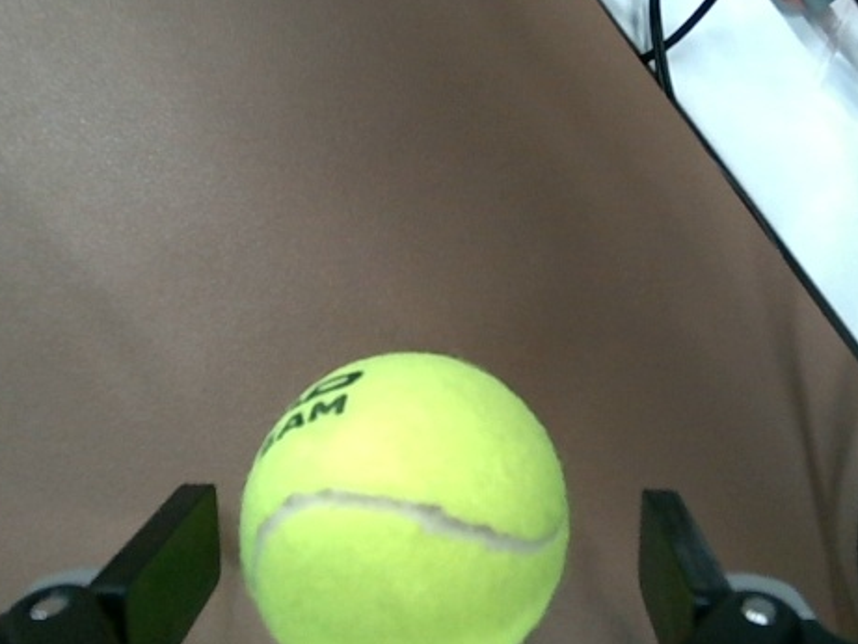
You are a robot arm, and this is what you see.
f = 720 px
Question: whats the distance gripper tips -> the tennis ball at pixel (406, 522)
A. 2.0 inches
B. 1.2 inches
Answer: A

